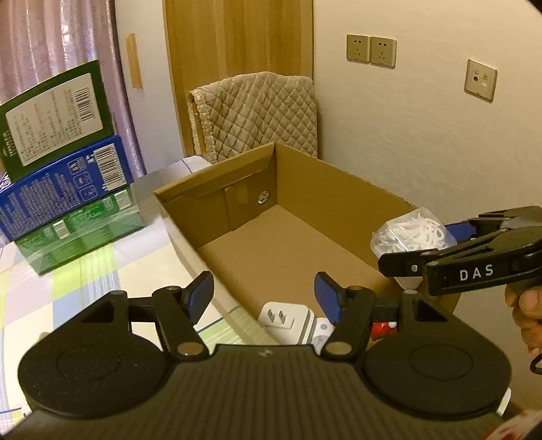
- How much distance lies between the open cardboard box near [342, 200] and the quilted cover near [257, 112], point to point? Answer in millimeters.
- Estimated: 425 millimeters.
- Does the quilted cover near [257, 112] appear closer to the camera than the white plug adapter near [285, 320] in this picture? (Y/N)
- N
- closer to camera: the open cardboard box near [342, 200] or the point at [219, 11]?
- It looks like the open cardboard box near [342, 200] is nearer.
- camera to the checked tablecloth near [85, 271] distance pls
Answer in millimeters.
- It's about 355 millimeters away.
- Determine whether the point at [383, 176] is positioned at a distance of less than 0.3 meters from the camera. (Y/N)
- N
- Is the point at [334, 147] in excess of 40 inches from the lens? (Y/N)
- N
